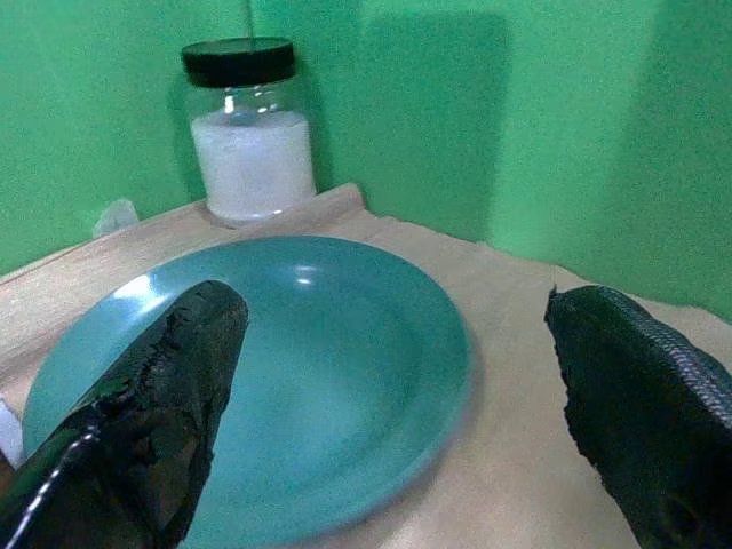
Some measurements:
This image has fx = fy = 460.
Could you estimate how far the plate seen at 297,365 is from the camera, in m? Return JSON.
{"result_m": 0.261}
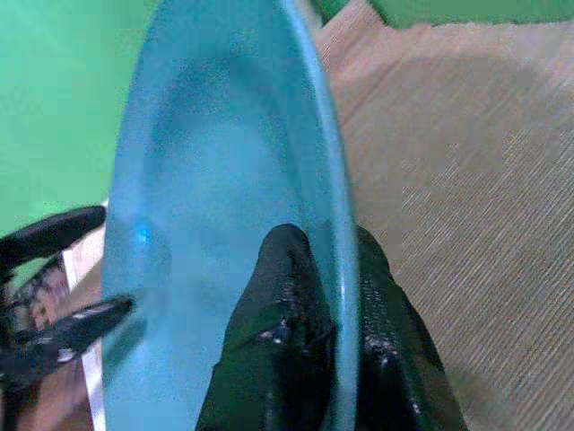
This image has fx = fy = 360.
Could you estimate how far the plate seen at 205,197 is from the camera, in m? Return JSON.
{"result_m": 0.156}
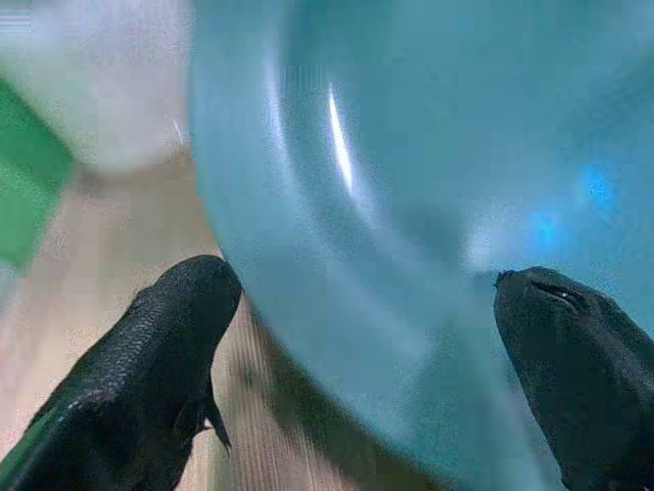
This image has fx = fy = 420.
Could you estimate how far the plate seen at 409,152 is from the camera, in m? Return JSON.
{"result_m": 0.124}
